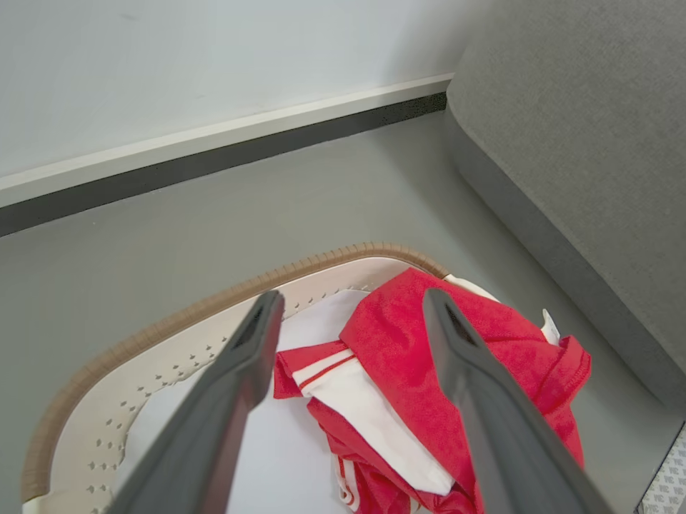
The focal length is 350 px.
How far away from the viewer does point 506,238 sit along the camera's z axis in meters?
0.528

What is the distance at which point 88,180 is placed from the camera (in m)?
0.382

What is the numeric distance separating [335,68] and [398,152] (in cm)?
17.6

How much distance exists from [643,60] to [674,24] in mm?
32

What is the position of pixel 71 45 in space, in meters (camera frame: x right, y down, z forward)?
(-0.226, -0.177, 0.287)

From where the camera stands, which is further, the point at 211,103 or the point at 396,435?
the point at 211,103

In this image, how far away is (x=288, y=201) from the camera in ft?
1.606

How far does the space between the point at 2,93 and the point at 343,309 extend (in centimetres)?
34.3

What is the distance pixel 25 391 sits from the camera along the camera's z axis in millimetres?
309

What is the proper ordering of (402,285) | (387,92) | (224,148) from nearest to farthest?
(402,285), (224,148), (387,92)

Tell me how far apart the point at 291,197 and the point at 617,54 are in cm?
38.2

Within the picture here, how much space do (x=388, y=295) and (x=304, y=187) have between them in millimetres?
285

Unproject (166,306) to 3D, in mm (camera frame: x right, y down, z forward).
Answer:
(-193, 55, 377)

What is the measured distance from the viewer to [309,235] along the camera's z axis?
46.5cm

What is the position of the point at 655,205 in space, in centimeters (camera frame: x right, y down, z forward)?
(29.0, -4.9, 31.2)

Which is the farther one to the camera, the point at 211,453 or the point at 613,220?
the point at 613,220

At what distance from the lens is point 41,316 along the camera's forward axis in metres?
0.347

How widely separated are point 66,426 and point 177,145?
321 millimetres

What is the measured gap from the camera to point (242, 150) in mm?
478

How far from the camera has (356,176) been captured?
53.8 centimetres

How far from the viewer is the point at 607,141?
32.9 cm

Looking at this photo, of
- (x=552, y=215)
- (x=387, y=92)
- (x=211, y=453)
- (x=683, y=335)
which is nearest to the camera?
(x=211, y=453)

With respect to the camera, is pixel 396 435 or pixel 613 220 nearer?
pixel 396 435
